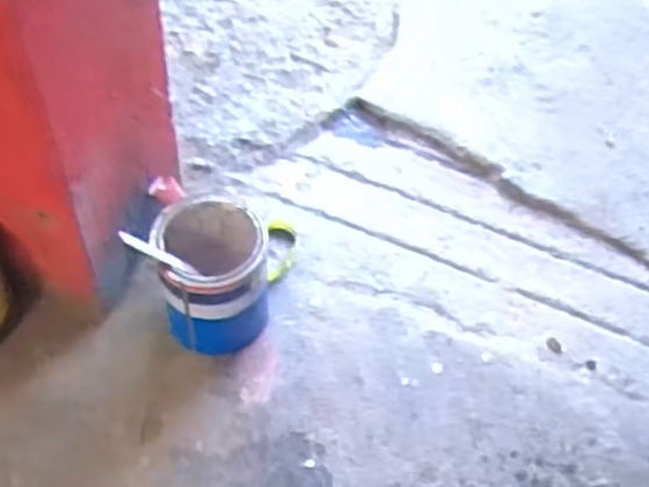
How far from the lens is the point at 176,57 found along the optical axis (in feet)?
5.638

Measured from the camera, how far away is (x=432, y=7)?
1.926 m

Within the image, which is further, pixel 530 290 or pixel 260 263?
pixel 530 290

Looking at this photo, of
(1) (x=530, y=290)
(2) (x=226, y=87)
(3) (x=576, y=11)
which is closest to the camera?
(1) (x=530, y=290)

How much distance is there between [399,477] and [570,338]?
39.9cm

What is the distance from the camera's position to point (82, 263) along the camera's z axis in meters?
1.265

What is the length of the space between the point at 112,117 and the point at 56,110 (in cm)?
13.8

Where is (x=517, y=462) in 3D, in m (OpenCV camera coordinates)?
(0.295, 0.334, 1.287)

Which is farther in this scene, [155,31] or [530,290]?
[530,290]

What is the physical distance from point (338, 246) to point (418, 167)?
0.878 ft

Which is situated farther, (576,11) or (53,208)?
(576,11)

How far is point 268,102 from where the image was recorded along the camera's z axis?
1.704 meters

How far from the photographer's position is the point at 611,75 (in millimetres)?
1832

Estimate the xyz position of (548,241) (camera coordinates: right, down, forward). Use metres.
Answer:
(0.418, -0.003, 1.566)

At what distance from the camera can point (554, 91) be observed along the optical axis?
1793 millimetres

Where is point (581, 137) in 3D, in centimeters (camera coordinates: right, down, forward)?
(52.4, -21.6, 171.3)

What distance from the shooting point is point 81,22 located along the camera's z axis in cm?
95.7

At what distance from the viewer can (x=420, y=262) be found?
151.1cm

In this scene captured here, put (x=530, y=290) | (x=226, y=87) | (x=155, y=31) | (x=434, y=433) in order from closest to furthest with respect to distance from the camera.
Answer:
(x=155, y=31) < (x=434, y=433) < (x=530, y=290) < (x=226, y=87)

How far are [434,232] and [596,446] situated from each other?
1.564ft

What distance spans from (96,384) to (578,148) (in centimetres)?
103.4

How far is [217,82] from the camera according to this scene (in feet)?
5.602

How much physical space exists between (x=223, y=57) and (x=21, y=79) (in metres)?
0.848
